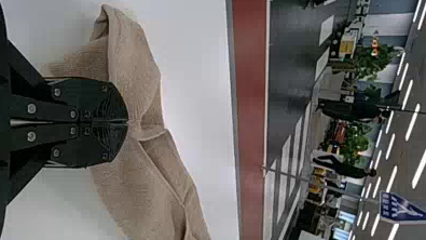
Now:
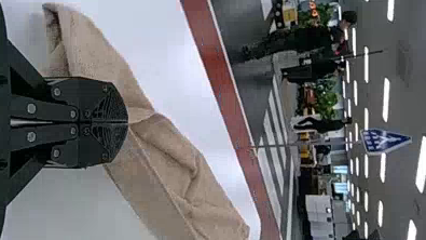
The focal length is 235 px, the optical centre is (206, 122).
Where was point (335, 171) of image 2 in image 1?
[341, 217]
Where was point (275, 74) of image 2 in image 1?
[311, 101]
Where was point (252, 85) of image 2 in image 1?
[283, 106]
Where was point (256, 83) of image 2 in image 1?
[287, 105]
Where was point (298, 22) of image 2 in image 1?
[353, 56]
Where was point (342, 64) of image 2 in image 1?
[385, 113]
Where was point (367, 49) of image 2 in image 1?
[419, 107]
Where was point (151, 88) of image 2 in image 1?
[167, 113]
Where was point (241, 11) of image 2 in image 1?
[297, 30]
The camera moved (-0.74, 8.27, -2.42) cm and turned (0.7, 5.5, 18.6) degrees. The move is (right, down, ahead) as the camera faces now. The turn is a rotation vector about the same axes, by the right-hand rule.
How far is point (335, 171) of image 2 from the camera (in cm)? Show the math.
Same point in image 1: (341, 217)
Lens distortion: small
With the camera's turn undone = (341, 217) rotated by (-0.7, -5.5, -18.6) degrees = (335, 173)
Shift in y = 173 - 171 = 2 px, too small to triangulate
Depth by eye ≈ 897.3 cm
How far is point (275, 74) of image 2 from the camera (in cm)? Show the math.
Same point in image 1: (311, 101)
Lens distortion: small
With the camera's turn undone = (311, 101) rotated by (-0.7, -5.5, -18.6) degrees = (274, 77)
Shift in y = 77 - 74 = 3 px, too small to triangulate
Depth by eye ≈ 660.2 cm
